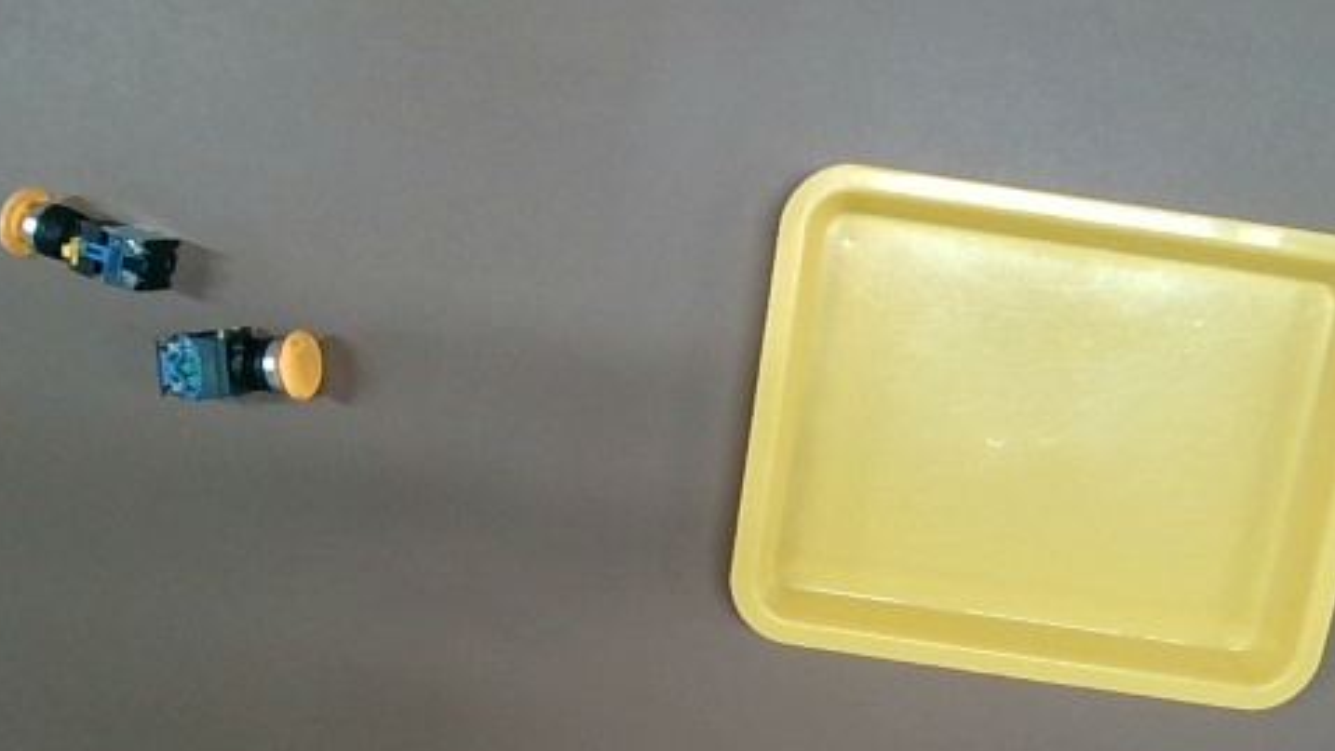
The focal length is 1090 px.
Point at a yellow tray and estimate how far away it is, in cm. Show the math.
Location: (1059, 445)
Opposite edges: (1035, 676), (1102, 204)
Size in the image = sqrt((1102 - 1035)**2 + (676 - 204)**2) = 477 px
Actual size ~ 26.2 cm
Distance = focal length * actual size / size in the image = 1090 * 26.2 / 477 = 59.9 cm
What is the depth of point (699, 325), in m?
0.60
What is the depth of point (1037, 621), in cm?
62.9
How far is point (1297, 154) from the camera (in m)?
0.57
